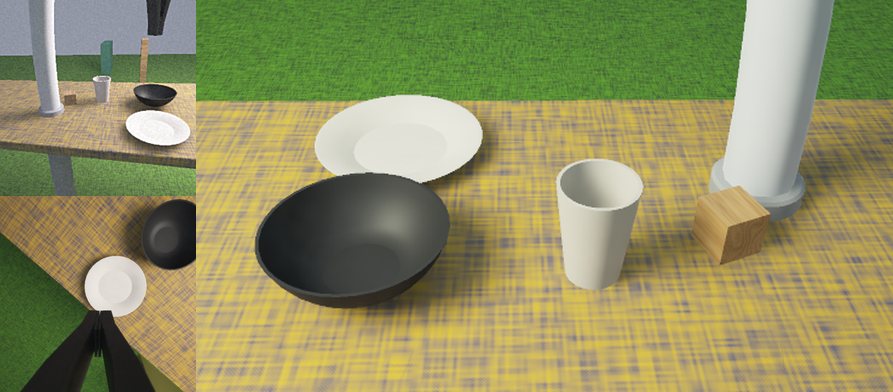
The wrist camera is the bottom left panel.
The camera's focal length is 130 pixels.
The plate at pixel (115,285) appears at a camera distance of 383 mm.
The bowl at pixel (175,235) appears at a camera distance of 343 mm.
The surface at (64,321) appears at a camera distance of 1128 mm.
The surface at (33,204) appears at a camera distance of 356 mm.
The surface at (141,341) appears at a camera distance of 420 mm.
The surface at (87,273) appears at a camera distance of 385 mm.
